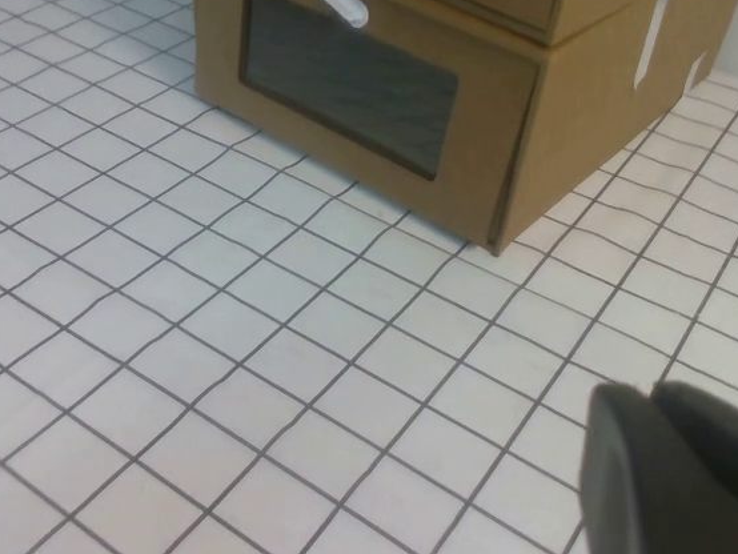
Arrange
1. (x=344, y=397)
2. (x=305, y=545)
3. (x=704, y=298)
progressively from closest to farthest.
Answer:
(x=305, y=545) < (x=344, y=397) < (x=704, y=298)

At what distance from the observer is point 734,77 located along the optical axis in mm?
740

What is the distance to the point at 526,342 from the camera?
473mm

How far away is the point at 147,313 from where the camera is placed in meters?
0.466

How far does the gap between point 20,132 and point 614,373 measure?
450 mm

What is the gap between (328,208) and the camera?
555 mm

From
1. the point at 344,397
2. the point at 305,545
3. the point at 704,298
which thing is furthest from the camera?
the point at 704,298

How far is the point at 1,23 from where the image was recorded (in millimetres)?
721

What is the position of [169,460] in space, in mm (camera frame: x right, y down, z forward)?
(-98, 90, 393)

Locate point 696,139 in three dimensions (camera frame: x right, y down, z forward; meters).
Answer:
(0.259, -0.110, 0.658)

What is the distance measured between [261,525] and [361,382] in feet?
0.330

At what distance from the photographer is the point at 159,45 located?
71.1 cm

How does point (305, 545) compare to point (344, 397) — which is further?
point (344, 397)

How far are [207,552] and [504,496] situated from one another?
0.144m

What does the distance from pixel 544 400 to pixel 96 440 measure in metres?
0.236

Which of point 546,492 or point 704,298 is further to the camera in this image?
point 704,298

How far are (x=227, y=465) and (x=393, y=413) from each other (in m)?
0.091

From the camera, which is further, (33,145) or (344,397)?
(33,145)

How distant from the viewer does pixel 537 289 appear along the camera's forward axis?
20.05 inches

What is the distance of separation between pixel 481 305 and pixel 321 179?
6.31 inches

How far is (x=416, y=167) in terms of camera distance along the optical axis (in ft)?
1.753

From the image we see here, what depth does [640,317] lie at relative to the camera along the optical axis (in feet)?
1.632

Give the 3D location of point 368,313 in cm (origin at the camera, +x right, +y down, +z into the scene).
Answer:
(0.0, 2.2, 48.0)
